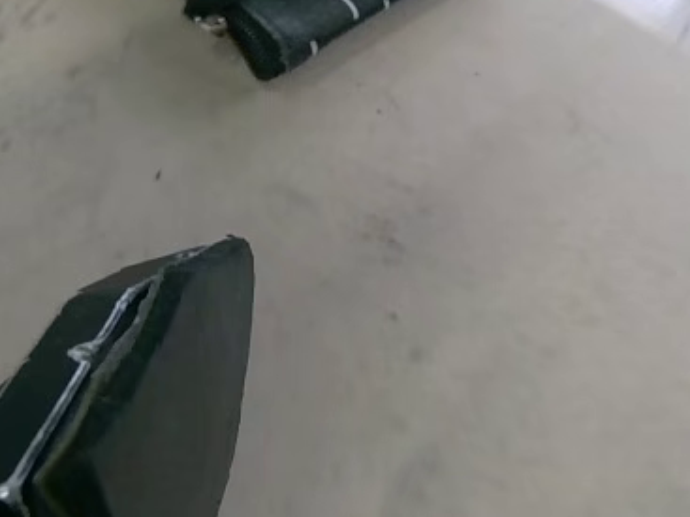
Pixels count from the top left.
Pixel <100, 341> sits 7.1 cm from the camera.
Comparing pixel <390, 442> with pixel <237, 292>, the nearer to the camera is pixel <237, 292>.
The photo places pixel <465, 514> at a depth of 14.9 cm.
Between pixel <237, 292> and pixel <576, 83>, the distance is 15.5 cm.
